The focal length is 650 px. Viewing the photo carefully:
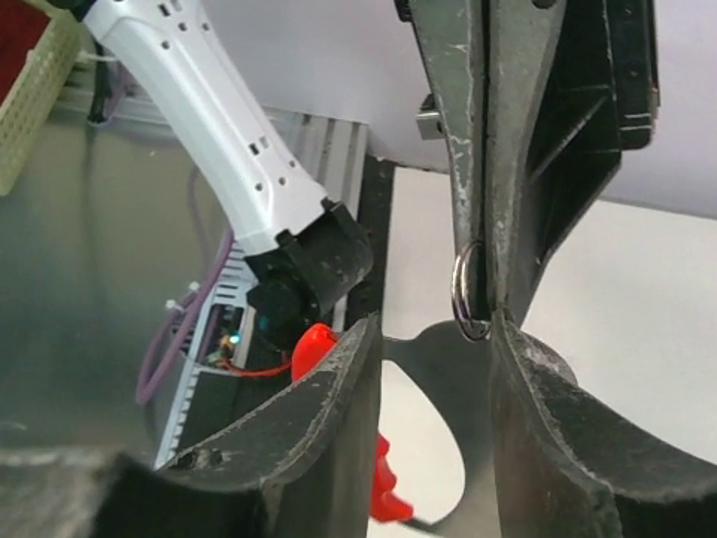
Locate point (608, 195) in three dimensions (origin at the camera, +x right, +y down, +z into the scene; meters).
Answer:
(0.345, -0.101, 0.848)

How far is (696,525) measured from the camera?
1.47 inches

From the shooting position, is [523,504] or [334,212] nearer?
[523,504]

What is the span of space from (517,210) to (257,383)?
0.448 meters

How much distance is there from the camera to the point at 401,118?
2.586ft

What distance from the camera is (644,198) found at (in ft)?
2.770

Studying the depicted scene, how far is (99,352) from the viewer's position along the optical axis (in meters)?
0.571

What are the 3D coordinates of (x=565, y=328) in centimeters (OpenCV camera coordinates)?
(21.4, 6.1, 64.2)

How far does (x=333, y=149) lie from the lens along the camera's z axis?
76.6 cm

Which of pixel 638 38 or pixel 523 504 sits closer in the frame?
pixel 523 504

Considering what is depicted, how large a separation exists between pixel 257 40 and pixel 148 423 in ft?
1.403

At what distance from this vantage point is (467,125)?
151 mm

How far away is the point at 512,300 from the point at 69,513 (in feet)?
0.414

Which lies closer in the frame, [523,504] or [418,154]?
[523,504]

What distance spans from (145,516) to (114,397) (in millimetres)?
547

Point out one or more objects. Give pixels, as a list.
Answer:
- keyring plate (444, 368)

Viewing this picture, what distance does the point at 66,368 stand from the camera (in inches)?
22.00

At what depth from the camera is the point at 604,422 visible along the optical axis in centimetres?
8.3
